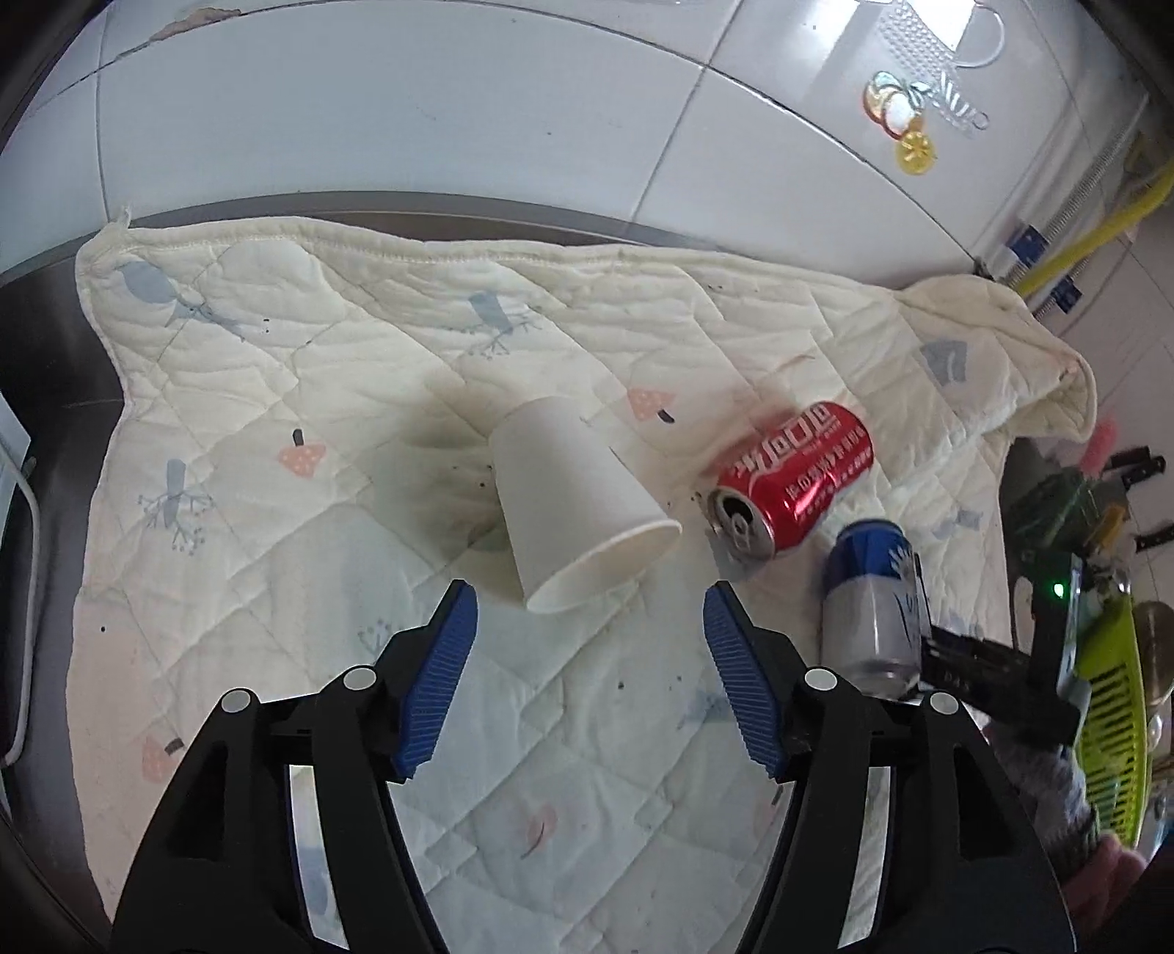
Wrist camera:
Query: Tell me the x, y and z of the white paper cup as seen from the camera, in cm, with x right, y down, z forward.
Result: (-0.4, 1.3, 17.6)
